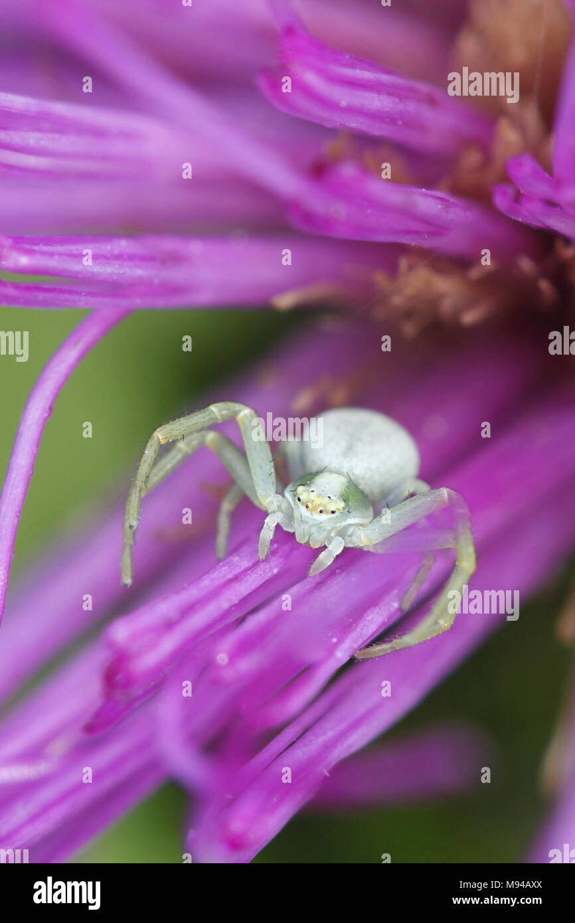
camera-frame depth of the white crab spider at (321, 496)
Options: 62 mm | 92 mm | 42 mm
62 mm
